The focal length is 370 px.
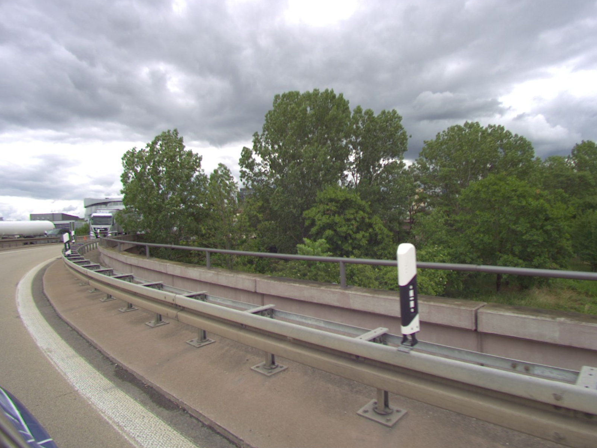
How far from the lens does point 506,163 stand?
53.1 m

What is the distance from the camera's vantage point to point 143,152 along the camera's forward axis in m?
41.9

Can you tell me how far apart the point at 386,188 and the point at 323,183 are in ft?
28.6

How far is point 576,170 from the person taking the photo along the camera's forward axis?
68.2 metres

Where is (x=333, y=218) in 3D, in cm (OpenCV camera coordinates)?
(318, -53, 3381)

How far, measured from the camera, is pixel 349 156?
49.2m

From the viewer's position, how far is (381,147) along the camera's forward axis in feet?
149

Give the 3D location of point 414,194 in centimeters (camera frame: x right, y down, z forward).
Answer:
(1521, -371, 4857)

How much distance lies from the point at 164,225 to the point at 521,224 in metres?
34.9

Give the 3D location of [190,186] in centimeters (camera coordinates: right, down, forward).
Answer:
(-1140, -386, 4006)

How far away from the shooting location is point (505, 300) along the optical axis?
35069 millimetres

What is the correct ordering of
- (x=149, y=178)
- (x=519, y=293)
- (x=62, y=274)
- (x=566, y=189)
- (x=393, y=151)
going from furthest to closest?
(x=566, y=189), (x=393, y=151), (x=149, y=178), (x=519, y=293), (x=62, y=274)

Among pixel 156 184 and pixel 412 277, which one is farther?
pixel 156 184

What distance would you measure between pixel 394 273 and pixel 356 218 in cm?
644

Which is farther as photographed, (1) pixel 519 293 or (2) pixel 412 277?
(1) pixel 519 293

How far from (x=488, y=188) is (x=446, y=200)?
61.1 feet

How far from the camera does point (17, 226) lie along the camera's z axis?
4780 cm

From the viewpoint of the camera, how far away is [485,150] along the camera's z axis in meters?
52.1

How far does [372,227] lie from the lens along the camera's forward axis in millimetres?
35145

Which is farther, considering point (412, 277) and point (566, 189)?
point (566, 189)

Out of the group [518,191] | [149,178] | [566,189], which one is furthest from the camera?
[566,189]

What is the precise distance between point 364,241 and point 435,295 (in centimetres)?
716

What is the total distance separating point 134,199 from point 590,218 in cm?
5403
